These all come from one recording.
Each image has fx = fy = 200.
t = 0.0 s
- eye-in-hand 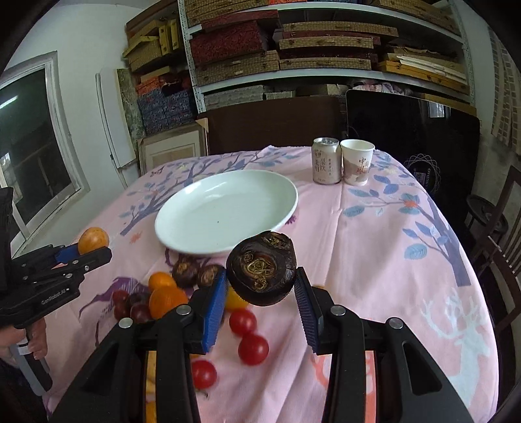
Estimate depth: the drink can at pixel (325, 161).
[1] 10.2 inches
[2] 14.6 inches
[2]
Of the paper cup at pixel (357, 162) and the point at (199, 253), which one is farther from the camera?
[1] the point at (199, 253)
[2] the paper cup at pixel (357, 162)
[2]
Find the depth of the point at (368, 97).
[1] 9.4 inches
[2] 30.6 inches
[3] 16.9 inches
[2]
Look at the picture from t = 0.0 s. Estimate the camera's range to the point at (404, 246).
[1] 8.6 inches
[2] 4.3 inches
[1]
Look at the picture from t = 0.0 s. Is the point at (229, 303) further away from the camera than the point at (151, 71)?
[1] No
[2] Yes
[1]
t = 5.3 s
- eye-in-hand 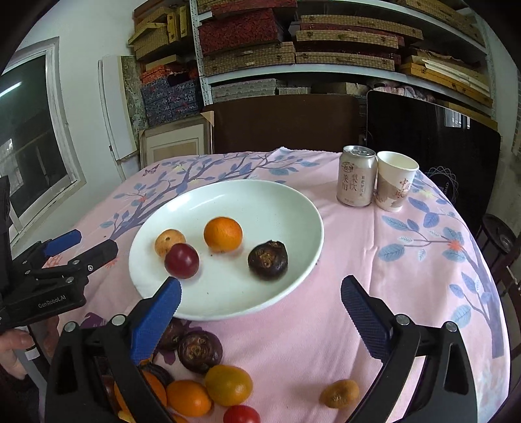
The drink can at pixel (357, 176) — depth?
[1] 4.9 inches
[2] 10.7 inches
[2]
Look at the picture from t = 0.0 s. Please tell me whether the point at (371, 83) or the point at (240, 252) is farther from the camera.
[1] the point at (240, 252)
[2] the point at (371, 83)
[2]
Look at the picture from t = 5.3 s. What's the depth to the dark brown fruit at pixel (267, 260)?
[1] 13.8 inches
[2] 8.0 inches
[2]
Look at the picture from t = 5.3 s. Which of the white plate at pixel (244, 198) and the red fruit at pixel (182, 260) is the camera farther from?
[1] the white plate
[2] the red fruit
[1]
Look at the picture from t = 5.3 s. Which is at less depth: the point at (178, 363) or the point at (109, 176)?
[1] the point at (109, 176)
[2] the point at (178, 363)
[2]
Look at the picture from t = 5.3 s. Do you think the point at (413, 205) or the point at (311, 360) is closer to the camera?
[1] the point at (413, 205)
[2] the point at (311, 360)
[2]
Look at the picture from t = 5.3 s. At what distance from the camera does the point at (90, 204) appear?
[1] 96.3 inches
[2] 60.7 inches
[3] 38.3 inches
[3]
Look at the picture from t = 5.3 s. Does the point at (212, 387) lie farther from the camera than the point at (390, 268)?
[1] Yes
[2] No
[2]
